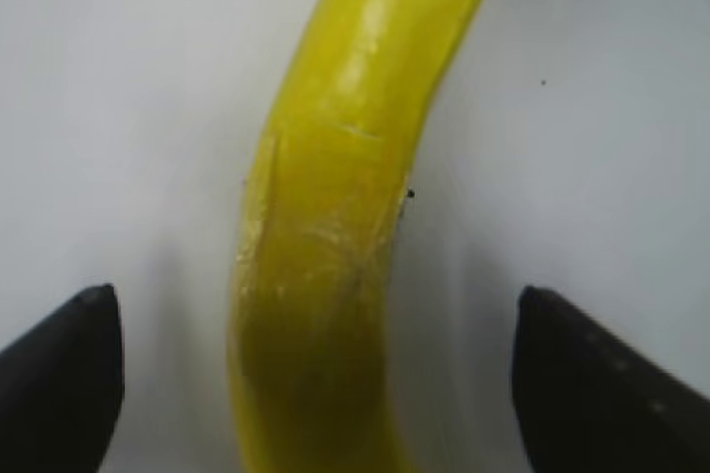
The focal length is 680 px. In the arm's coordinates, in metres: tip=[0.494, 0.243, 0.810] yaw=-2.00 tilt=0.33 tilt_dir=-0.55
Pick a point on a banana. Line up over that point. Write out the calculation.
Banana: at (358, 205)
Where the gripper would land: (313, 313)
Gap right in the picture ~ 0.009 m
Gap up in the picture ~ 0.022 m
Picture right, in the arm's axes = (cos(yaw), sin(yaw)) = (cos(-2.00), sin(-2.00)) = (-0.416, -0.909)
Picture up, in the arm's axes = (-sin(yaw), cos(yaw)) = (0.909, -0.416)
Move = gap right * picture right + gap up * picture up = 0.009 * (-0.416, -0.909) + 0.022 * (0.909, -0.416) = (0.016, -0.017) m
Goal = tip + move = (0.494, 0.243) + (0.016, -0.017) = (0.510, 0.226) m
Length of the move = sqrt(0.016**2 + (-0.017)**2) = 0.023 m
Lined up before moving (within 0.02 m)? 0.023 >= 0.02, so no
